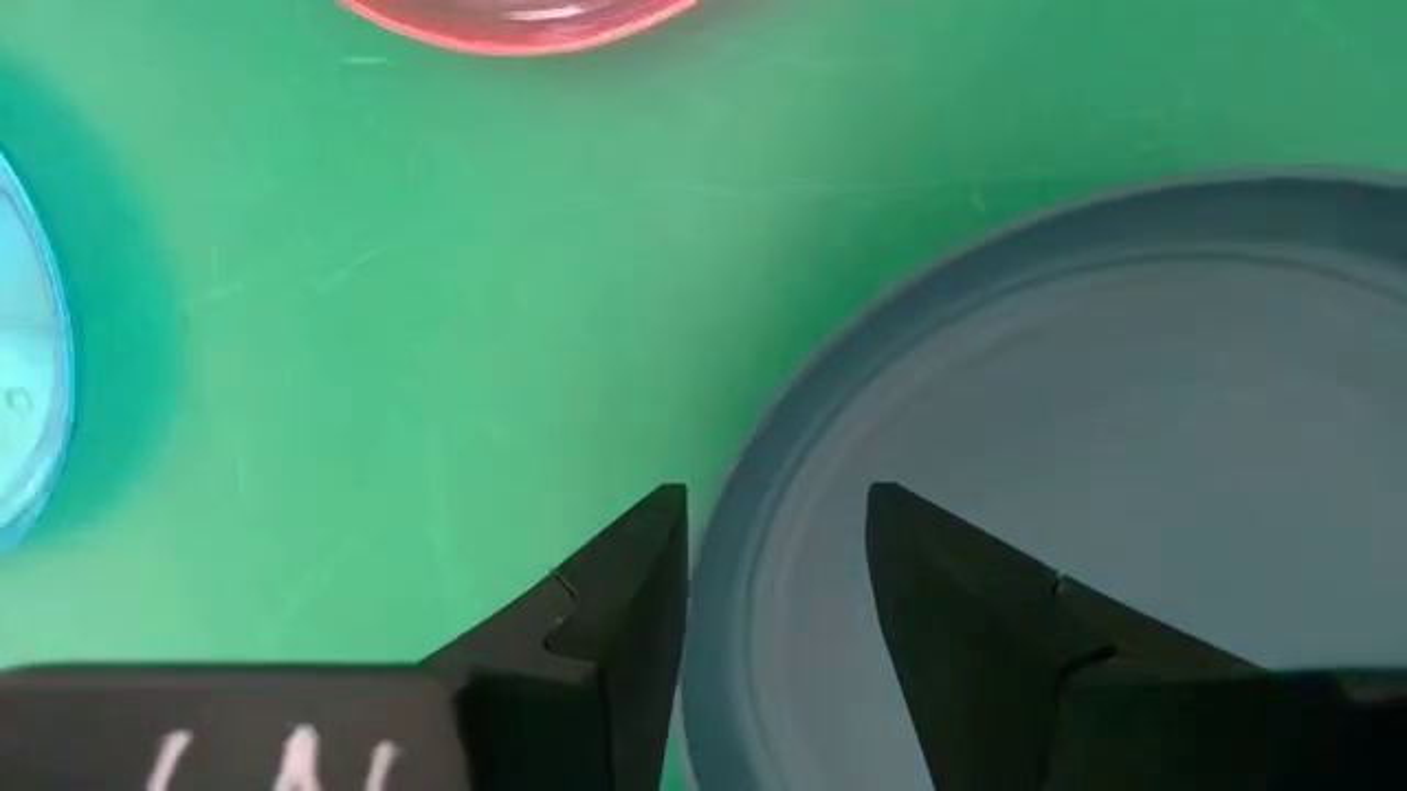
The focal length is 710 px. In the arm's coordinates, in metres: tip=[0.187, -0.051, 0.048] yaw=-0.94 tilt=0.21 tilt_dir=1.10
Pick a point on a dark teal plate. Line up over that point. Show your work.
Dark teal plate: pixel (1100, 440)
Spot straight below the gripper: (777, 452)
Error right in the picture ≈ 0.068 m
Error up in the picture ≈ 0.003 m
Picture right, in the arm's axes = (cos(yaw), sin(yaw)) = (cos(-0.94), sin(-0.94)) = (0.590, -0.808)
Picture up, in the arm's axes = (-sin(yaw), cos(yaw)) = (0.808, 0.590)
Move = error right × picture right + error up × picture up = 0.068 × (0.590, -0.808) + 0.003 × (0.808, 0.590) = (0.043, -0.053) m
Target = tip + move = (0.187, -0.051) + (0.043, -0.053) = (0.230, -0.104) m
Length of the move = √(0.043² + (-0.053)²) = 0.068 m
Lined up before the move (within 0.02 m)? 0.068 ≥ 0.02, so no
